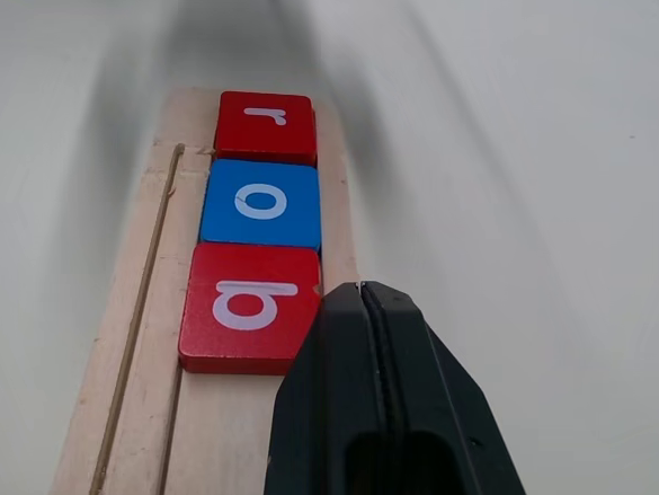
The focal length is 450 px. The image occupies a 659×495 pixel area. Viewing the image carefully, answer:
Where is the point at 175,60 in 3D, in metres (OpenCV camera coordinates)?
(-0.066, -0.080, 0.189)

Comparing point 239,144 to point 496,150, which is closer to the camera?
point 239,144

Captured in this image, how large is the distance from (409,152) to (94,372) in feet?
0.440

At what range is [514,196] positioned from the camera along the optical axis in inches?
6.75

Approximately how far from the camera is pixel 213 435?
8.7 centimetres

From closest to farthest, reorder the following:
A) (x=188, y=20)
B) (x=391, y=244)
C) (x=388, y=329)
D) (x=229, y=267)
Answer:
(x=388, y=329)
(x=229, y=267)
(x=391, y=244)
(x=188, y=20)

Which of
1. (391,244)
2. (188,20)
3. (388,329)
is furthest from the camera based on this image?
(188,20)

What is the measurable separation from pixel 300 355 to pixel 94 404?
4.6 centimetres

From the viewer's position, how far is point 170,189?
128 mm

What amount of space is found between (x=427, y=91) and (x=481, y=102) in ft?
0.085

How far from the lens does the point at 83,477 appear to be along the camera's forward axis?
0.078 m

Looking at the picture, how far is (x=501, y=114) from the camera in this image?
0.204 meters

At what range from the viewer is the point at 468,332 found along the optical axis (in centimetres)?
13.2

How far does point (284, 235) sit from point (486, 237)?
0.254 ft

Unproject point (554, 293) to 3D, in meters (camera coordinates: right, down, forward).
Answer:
(0.074, 0.015, 0.146)

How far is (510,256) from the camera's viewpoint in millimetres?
153

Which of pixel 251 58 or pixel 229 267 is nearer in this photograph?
pixel 229 267

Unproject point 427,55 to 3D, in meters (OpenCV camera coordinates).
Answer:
(0.049, -0.096, 0.225)

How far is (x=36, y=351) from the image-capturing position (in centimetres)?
10.7

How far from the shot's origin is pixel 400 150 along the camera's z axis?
17.7 centimetres

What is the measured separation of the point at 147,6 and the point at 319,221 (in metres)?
0.169

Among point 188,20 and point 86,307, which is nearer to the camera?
point 86,307

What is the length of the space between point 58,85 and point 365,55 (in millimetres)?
134
